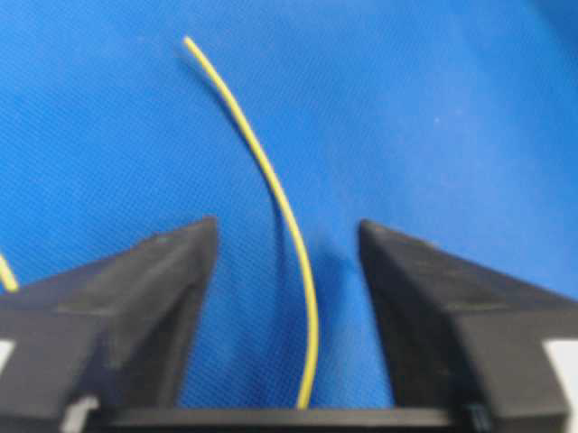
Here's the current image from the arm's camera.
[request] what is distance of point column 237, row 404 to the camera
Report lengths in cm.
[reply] Point column 237, row 404 lies at roughly 13.4 centimetres from the camera.
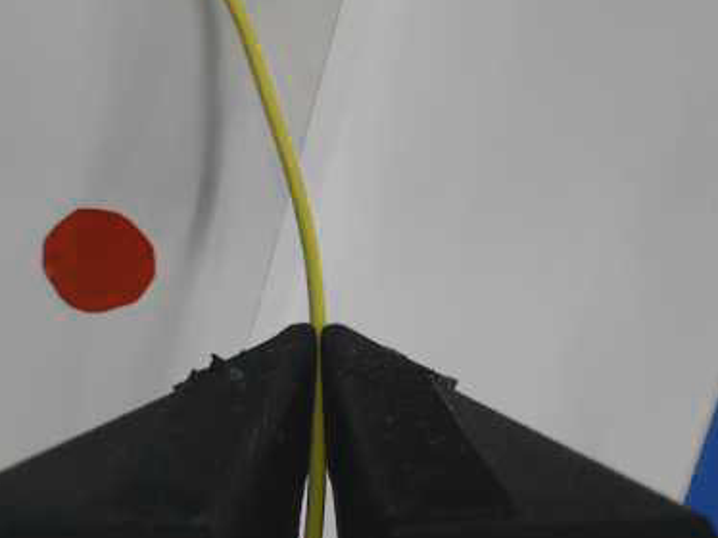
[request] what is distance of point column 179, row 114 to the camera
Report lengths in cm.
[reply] Point column 179, row 114 lies at roughly 18.6 centimetres from the camera.
